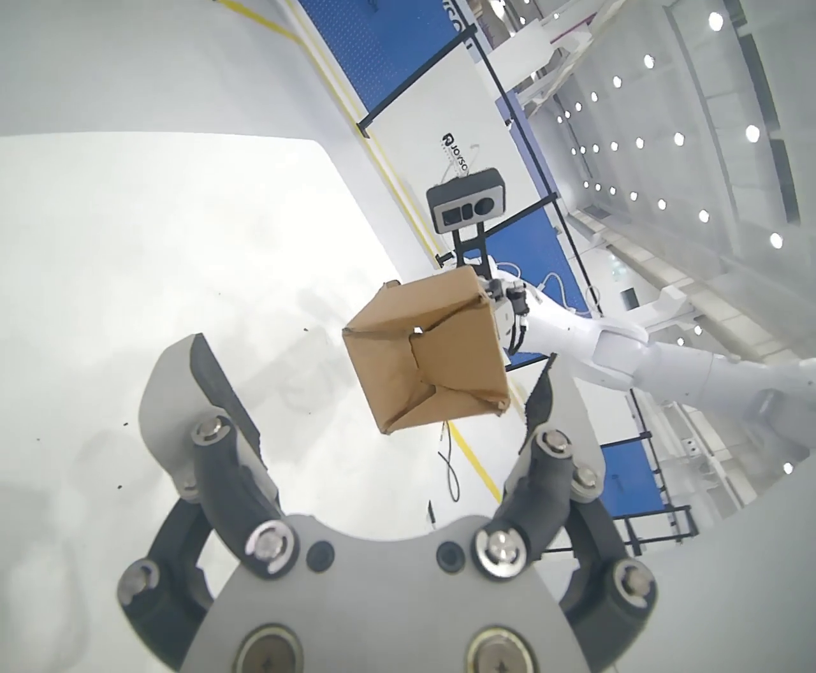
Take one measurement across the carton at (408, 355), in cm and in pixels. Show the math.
True size ≈ 8.7 cm
Edges: (354, 367), (498, 337)
Apparent size = √((498 - 354)² + (367 - 337)²) = 147 px
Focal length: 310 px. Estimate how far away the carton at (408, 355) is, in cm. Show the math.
Distance from the camera = focal length × true size / apparent size = 310 × 8.7 / 147 = 18.3 cm
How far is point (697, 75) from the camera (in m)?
3.341
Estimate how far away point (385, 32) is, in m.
2.273
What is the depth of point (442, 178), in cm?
269.1
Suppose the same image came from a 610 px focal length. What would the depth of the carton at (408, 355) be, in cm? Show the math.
Distance from the camera = focal length × true size / apparent size = 610 × 8.7 / 147 = 36.1 cm
